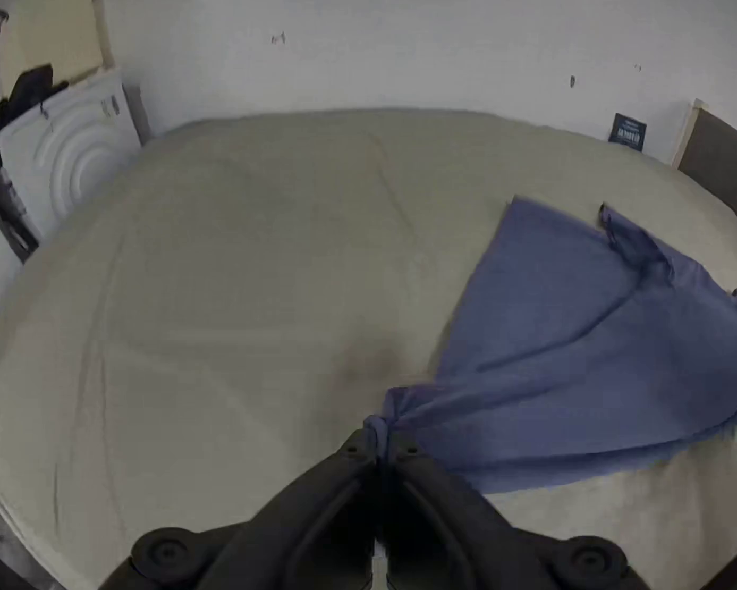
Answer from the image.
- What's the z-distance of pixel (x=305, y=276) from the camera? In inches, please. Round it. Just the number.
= 12
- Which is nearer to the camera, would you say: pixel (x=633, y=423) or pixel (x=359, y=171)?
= pixel (x=633, y=423)
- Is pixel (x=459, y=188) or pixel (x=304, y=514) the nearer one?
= pixel (x=304, y=514)
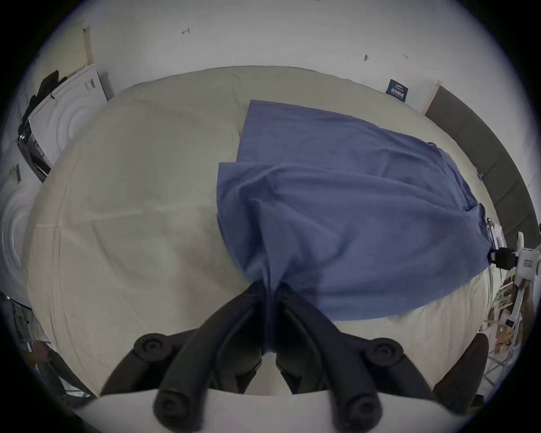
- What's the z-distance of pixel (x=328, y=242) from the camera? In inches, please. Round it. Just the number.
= 6
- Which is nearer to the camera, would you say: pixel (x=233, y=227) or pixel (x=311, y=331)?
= pixel (x=311, y=331)
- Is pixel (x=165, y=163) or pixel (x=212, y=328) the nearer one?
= pixel (x=212, y=328)
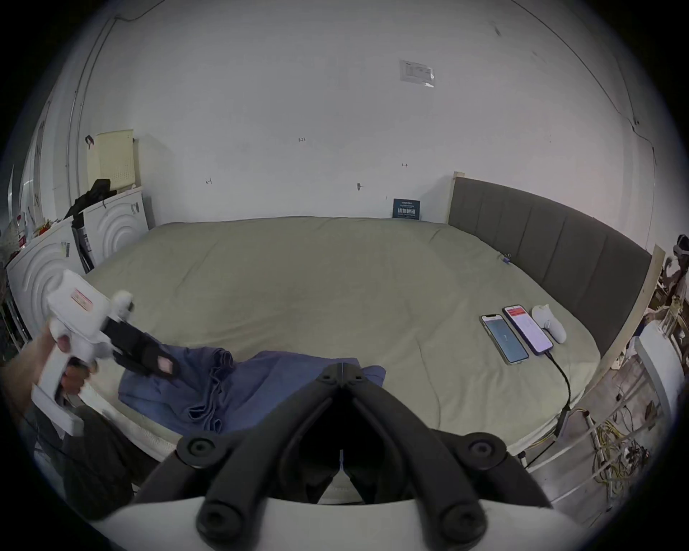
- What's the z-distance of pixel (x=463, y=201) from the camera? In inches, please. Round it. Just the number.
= 37
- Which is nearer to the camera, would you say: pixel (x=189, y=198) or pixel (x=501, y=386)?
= pixel (x=501, y=386)
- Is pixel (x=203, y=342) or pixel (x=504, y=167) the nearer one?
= pixel (x=203, y=342)
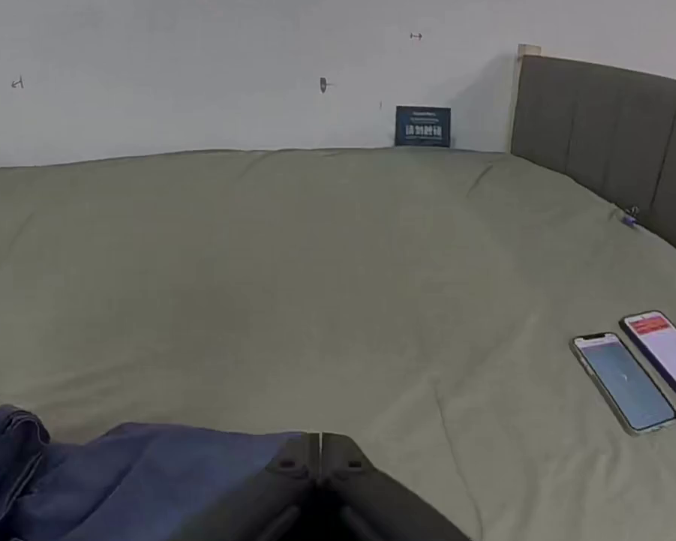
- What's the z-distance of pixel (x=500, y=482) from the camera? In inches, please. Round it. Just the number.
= 12
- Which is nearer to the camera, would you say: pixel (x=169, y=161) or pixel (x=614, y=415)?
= pixel (x=614, y=415)
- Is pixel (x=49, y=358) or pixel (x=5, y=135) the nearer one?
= pixel (x=49, y=358)
